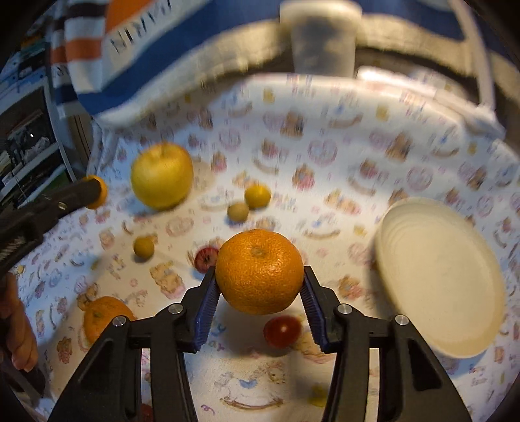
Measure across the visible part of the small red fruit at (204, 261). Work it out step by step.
Actual size ≈ 2.5 cm
Opposite edges: (200, 273), (210, 245)
Apparent size = sqrt((210 - 200)^2 + (273 - 245)^2) = 30 px
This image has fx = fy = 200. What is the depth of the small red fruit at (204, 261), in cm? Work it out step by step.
Distance from the camera = focal length * actual size / apparent size = 200 * 2.5 / 30 = 16.7 cm
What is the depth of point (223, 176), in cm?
29.0
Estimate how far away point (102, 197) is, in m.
0.117
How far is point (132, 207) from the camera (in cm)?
25.6
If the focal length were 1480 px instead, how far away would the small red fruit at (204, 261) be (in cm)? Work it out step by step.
Distance from the camera = focal length * actual size / apparent size = 1480 * 2.5 / 30 = 123.3 cm
